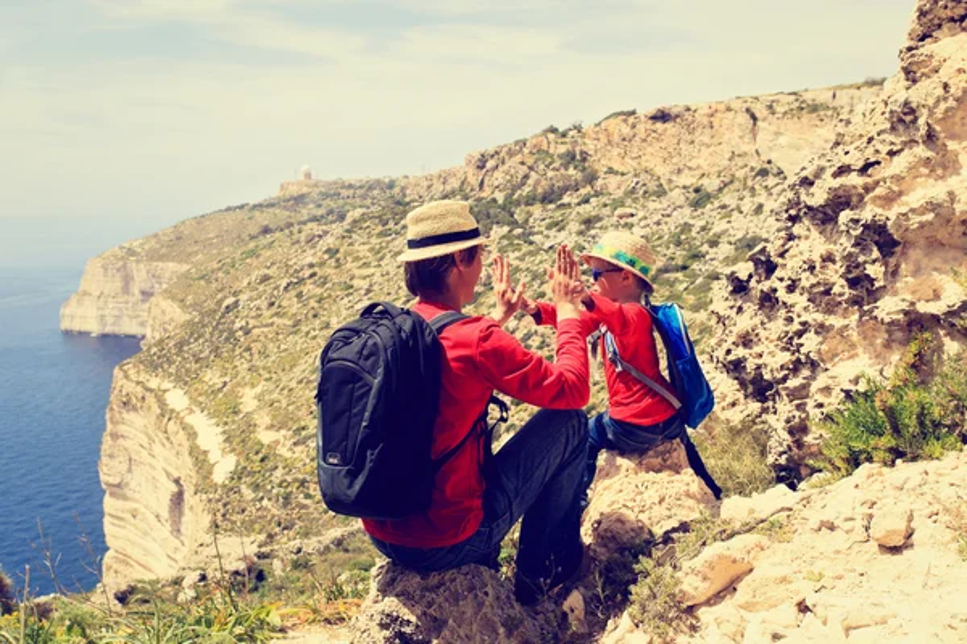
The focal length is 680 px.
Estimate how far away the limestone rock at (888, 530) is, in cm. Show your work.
Edge pixels: (869, 528), (913, 529)
Real size ≈ 20.1 cm
Apparent size = √((913 − 869)² + (529 − 528)²) = 44 px
Distance from the camera = focal length × real size / apparent size = 680 × 20.1 / 44 = 310.6 cm
